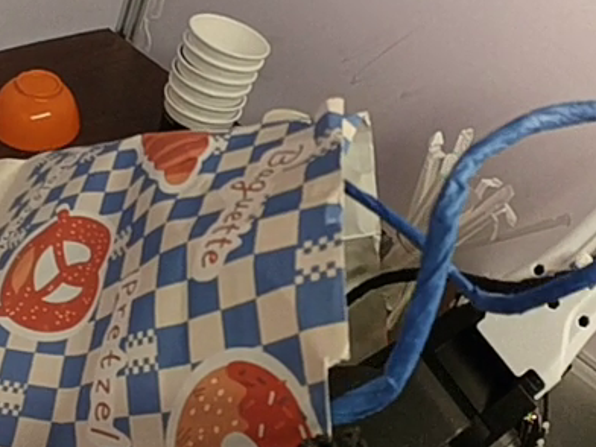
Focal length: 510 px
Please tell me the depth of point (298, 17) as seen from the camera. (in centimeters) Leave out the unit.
69.6

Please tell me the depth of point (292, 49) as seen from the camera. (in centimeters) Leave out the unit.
72.2

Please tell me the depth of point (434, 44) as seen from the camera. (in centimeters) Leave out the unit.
61.8

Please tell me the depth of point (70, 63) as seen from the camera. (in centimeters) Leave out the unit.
67.9

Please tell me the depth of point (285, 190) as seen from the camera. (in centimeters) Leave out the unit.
13.7

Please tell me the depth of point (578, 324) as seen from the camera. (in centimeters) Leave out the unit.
22.0

